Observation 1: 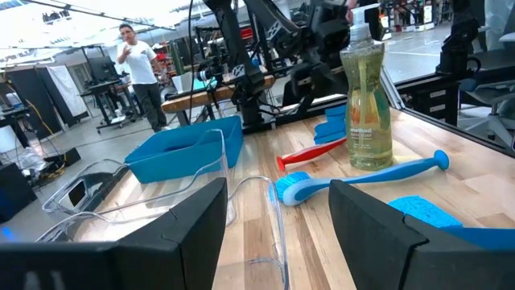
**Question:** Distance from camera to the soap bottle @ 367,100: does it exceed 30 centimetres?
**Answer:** yes

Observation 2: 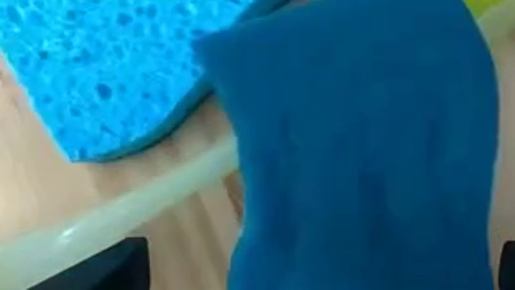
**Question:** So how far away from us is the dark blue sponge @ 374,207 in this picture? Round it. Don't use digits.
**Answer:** twelve centimetres

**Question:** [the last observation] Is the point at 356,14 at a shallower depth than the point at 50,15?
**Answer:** yes

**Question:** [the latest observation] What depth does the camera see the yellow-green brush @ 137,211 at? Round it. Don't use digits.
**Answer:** sixteen centimetres

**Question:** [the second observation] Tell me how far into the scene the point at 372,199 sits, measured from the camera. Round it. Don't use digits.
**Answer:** twelve centimetres

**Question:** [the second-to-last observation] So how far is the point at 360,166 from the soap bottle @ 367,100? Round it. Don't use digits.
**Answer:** twelve centimetres

